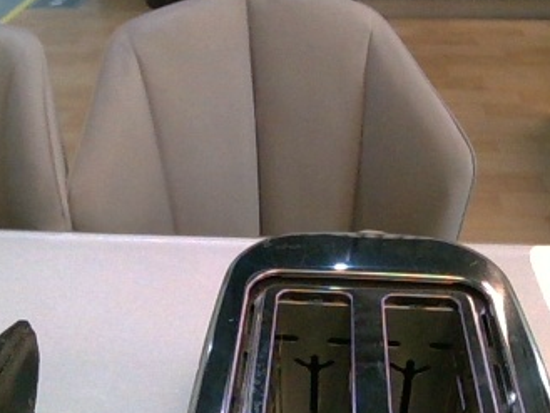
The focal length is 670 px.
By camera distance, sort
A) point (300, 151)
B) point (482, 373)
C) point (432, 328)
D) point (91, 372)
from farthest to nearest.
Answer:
point (300, 151)
point (91, 372)
point (432, 328)
point (482, 373)

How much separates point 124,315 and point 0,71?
367 mm

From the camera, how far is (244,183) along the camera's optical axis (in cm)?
89.6

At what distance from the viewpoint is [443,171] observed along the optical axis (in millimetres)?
821

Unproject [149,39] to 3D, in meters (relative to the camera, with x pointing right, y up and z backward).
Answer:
(-0.155, 0.206, -0.814)

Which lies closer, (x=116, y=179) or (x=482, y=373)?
(x=482, y=373)

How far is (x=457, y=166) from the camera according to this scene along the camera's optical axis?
0.82 metres

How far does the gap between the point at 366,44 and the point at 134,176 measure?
13.26 inches

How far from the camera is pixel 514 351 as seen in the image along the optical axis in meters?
0.30

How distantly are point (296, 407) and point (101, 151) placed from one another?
1.591ft

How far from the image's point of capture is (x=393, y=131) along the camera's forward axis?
848 millimetres

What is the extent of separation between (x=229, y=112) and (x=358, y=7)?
216 millimetres

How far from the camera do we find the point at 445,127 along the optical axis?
0.82 metres

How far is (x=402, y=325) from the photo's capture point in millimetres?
346

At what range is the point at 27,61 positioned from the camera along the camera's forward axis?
780 millimetres

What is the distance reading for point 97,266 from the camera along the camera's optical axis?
671 millimetres

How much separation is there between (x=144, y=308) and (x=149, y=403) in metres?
0.12

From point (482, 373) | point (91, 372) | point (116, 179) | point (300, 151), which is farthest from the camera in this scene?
point (300, 151)

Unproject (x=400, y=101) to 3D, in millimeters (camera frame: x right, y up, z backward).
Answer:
(156, 132, -835)

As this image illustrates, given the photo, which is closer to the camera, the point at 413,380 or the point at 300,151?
the point at 413,380

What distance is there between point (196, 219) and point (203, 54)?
0.709ft

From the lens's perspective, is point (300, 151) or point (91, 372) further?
point (300, 151)

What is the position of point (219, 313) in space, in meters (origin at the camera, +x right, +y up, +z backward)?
(-0.028, -0.053, -0.332)
